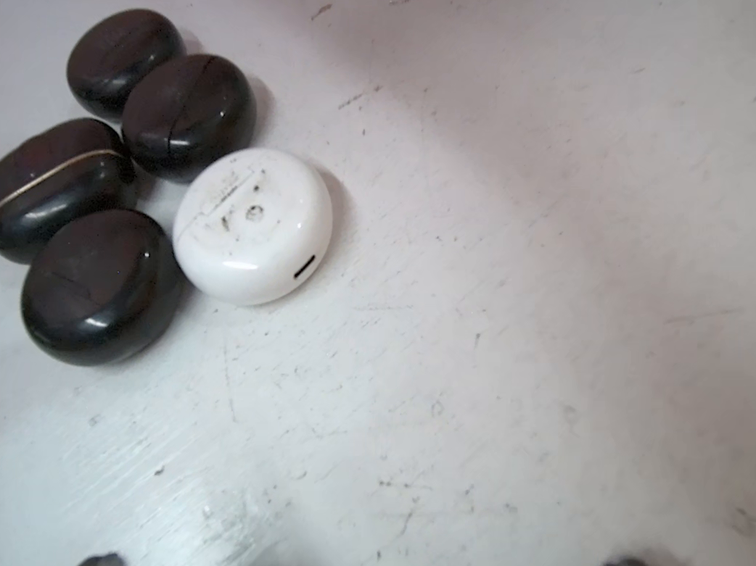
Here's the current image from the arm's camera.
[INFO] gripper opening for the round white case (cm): 4.8
